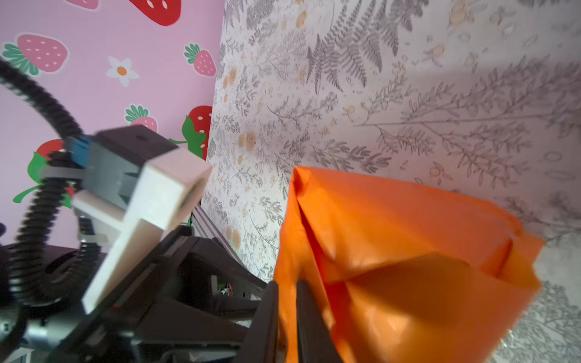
> What lateral offset do the fingertips have to make up to be aligned with the grey floral covering seen at <432, 92>?
It's 0.127 metres right.
> Give the along-axis distance from the fingertip plane to the grey floral covering seen at <432, 92>.
Roughly 0.130 metres ahead of the tips.
> Does pointing the jaws straight at the grey floral covering seen at <432, 92> require an upward or a downward shift in the gripper camera image?
Up, in its own frame.
